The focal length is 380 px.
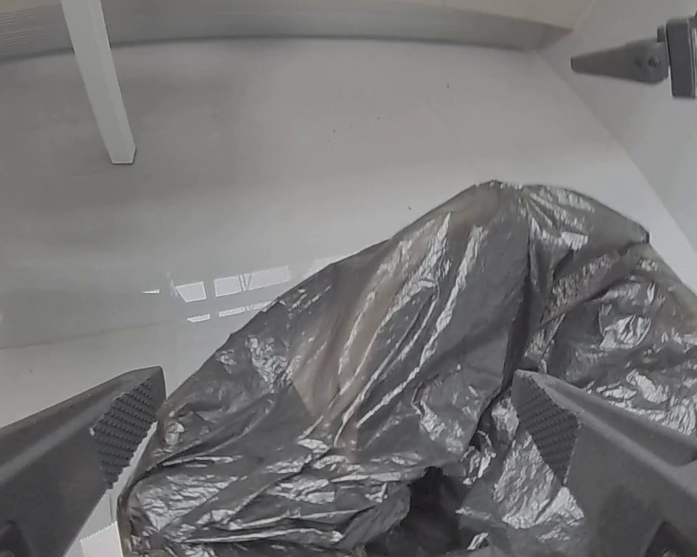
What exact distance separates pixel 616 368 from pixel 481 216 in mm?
113

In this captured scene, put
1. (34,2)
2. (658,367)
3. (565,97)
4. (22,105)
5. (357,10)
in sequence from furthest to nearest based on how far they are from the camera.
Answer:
(565,97)
(357,10)
(22,105)
(34,2)
(658,367)

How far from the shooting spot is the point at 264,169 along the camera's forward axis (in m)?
0.438

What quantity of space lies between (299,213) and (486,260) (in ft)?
1.028

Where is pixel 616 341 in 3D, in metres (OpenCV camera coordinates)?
(0.136, 0.038, 0.172)

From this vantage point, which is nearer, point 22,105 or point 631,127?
point 22,105

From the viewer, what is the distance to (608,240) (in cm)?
16.3

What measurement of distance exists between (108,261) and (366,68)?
19.83 inches

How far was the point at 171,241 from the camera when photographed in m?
0.372

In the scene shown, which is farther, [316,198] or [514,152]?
[514,152]

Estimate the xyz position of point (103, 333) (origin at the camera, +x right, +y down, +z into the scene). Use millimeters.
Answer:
(-227, 61, 317)

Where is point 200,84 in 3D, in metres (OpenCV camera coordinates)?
(-0.216, -0.273, 0.466)

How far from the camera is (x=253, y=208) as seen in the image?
16.30 inches

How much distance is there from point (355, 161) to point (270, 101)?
155 mm

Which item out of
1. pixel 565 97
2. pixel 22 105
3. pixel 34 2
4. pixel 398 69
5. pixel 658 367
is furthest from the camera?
pixel 565 97

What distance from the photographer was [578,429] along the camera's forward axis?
2.94 inches

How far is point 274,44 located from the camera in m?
0.544

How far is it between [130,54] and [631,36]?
980 millimetres

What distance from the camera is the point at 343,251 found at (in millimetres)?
432

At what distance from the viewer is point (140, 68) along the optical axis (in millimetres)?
449

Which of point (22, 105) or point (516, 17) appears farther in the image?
point (516, 17)

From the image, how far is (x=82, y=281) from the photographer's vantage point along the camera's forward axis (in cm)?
32.7

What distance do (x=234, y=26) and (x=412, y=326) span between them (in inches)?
23.40
